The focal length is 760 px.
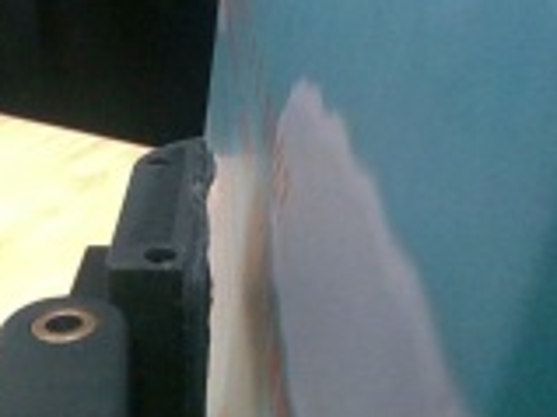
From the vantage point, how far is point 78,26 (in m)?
1.508

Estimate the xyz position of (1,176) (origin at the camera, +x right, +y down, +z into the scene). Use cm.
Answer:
(-20.4, -2.3, 54.3)

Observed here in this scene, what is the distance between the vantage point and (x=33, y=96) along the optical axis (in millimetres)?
1606

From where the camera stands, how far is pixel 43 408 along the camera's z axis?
66mm

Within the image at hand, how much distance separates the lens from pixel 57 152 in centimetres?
59.2

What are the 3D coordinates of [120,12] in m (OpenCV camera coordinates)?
(-0.310, -0.384, 1.455)

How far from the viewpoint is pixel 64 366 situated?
0.238 ft

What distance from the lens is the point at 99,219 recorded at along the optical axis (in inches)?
19.58

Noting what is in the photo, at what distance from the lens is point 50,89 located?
1.589 meters

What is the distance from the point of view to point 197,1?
1379 millimetres

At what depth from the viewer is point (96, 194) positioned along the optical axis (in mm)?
529
